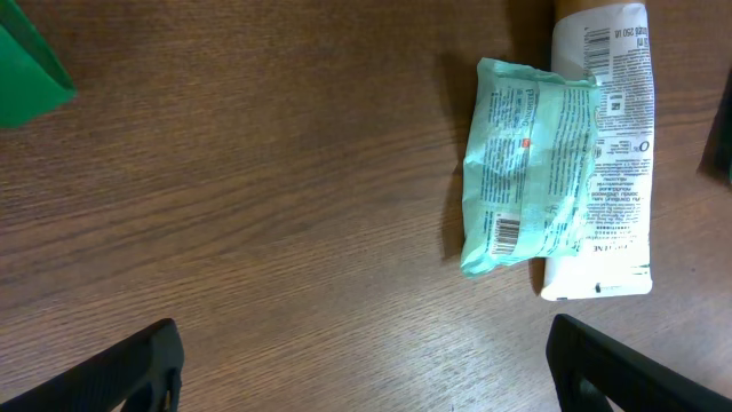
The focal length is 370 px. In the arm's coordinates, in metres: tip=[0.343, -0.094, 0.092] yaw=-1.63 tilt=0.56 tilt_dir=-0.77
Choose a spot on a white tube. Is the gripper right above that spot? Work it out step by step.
White tube: at (601, 46)
Going straight down, the gripper lands at: (288, 262)
Offset right in the image ~ 0.176 m
Offset up in the image ~ 0.125 m
Image right, in the arm's axes = (cos(yaw), sin(yaw)) = (cos(-1.63), sin(-1.63)) = (-0.059, -0.998)
Image up, in the arm's axes = (-sin(yaw), cos(yaw)) = (0.998, -0.059)
Move = offset right * image right + offset up * image up = 0.176 * (-0.059, -0.998) + 0.125 * (0.998, -0.059) = (0.114, -0.183) m
Goal = tip + move = (0.343, -0.094) + (0.114, -0.183) = (0.457, -0.277) m
Length of the move = sqrt(0.114**2 + (-0.183)**2) = 0.216 m
Lined up (within 0.02 m)? 0.216 >= 0.02, so no
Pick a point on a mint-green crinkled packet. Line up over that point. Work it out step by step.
Mint-green crinkled packet: at (530, 156)
Going straight down, the gripper lands at: (288, 262)
Offset right in the image ~ 0.133 m
Offset up in the image ~ 0.059 m
Image right, in the arm's axes = (cos(yaw), sin(yaw)) = (cos(-1.63), sin(-1.63)) = (-0.059, -0.998)
Image up, in the arm's axes = (-sin(yaw), cos(yaw)) = (0.998, -0.059)
Move = offset right * image right + offset up * image up = 0.133 * (-0.059, -0.998) + 0.059 * (0.998, -0.059) = (0.051, -0.136) m
Goal = tip + move = (0.343, -0.094) + (0.051, -0.136) = (0.394, -0.230) m
Length of the move = sqrt(0.051**2 + (-0.136)**2) = 0.145 m
Already lined up (within 0.02 m)? 0.145 >= 0.02, so no
